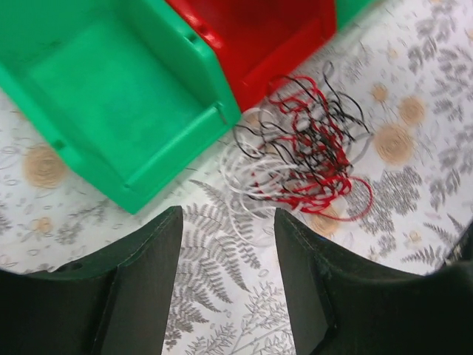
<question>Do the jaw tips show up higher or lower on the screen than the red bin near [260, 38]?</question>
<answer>Lower</answer>
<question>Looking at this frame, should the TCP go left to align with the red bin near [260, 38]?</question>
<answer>No</answer>
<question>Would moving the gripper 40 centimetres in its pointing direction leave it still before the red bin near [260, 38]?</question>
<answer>No</answer>
